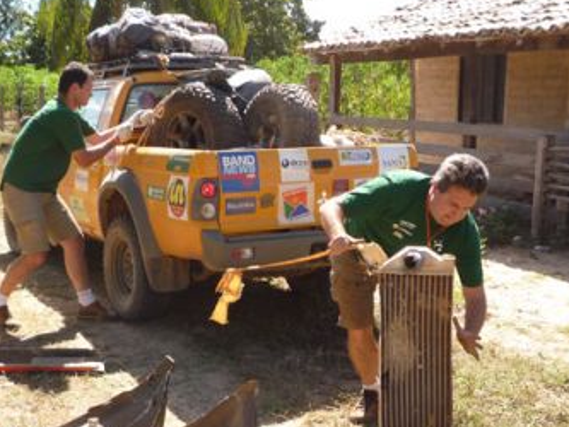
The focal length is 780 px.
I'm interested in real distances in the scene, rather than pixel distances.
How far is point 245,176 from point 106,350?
1563mm

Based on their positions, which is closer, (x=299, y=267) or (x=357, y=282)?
(x=357, y=282)

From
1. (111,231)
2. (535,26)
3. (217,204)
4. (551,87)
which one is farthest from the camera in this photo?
(551,87)

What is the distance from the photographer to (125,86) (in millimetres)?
6519

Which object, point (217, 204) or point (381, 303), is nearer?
point (381, 303)

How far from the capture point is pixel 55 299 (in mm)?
6607

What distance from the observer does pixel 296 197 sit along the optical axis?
5298 mm

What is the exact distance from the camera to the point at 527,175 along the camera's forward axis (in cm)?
1273

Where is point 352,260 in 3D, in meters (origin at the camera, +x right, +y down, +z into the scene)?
(0.34, 0.24, 3.94)

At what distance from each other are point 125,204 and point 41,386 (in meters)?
1.65

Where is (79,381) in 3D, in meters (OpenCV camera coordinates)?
(-1.27, 1.04, 4.75)

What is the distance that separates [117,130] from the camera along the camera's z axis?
5746 mm

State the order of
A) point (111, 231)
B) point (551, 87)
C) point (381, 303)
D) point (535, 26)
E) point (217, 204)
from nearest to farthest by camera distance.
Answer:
point (381, 303) < point (217, 204) < point (111, 231) < point (535, 26) < point (551, 87)

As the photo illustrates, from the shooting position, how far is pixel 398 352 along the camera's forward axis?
11.8 feet

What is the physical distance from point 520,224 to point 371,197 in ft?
24.2

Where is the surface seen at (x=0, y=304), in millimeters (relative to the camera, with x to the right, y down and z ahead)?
(-2141, 689, 5756)

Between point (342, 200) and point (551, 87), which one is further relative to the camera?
point (551, 87)

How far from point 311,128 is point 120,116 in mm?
1728

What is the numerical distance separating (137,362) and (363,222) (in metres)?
2.04

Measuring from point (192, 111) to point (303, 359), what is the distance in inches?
78.2

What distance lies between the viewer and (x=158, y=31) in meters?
7.30

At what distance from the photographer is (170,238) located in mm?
5288

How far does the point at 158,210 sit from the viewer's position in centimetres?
537
